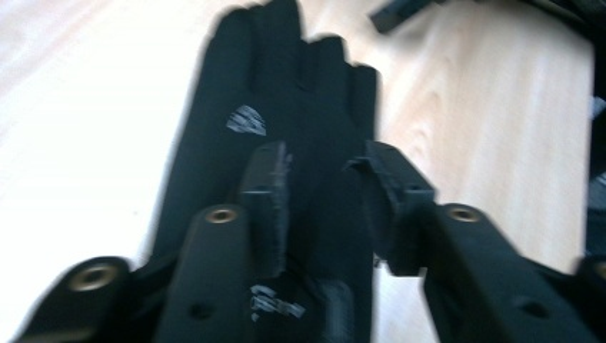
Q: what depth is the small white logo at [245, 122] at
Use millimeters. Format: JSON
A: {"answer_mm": 173}
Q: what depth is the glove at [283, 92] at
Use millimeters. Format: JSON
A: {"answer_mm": 187}
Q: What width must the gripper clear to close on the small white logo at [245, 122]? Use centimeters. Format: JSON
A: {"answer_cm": 1.8}
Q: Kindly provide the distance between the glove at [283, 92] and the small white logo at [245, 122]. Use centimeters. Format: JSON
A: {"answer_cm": 3.2}
